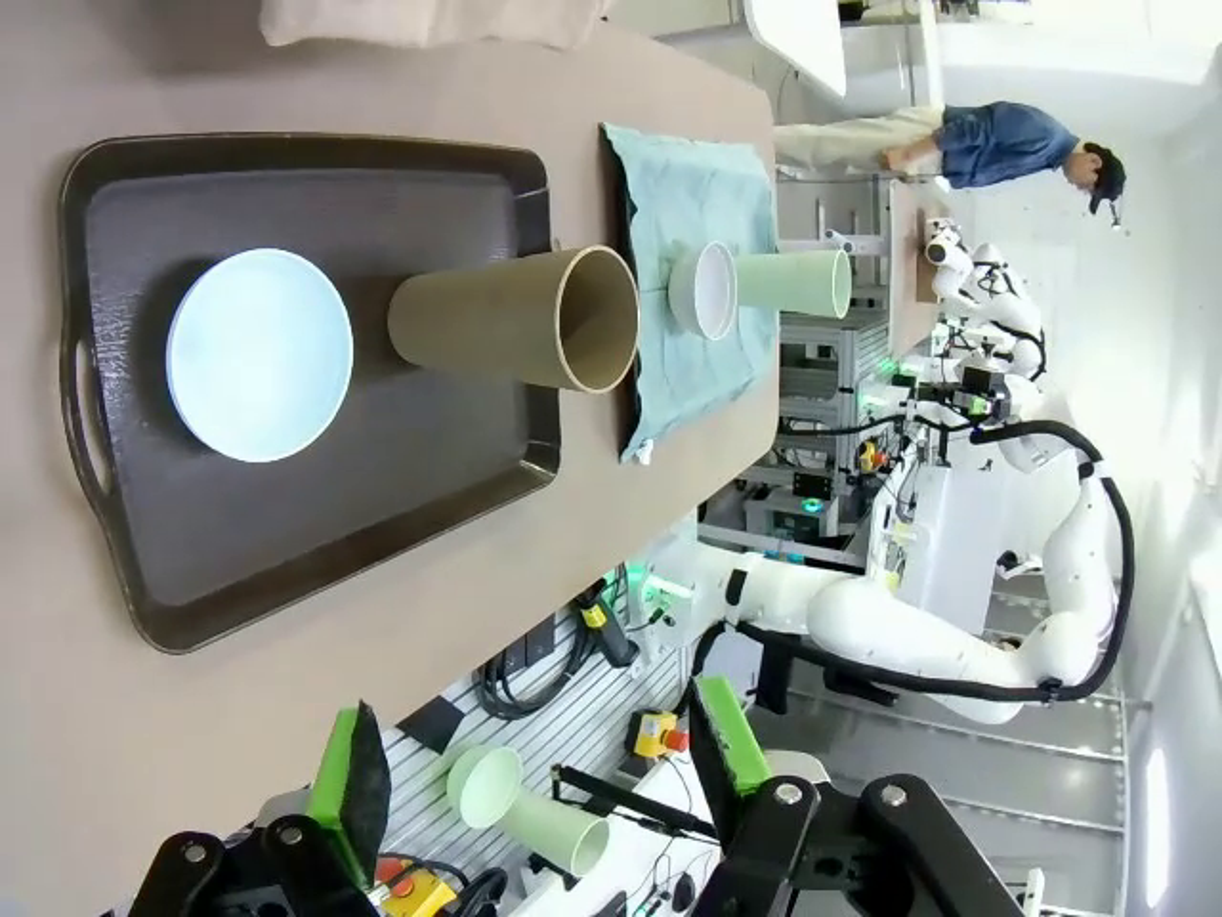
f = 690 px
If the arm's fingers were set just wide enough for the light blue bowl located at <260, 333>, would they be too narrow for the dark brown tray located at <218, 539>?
Yes
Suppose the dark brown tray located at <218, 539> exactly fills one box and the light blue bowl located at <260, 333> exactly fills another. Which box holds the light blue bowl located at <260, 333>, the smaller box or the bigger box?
The smaller box
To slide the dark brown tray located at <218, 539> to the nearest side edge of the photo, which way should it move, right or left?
Left
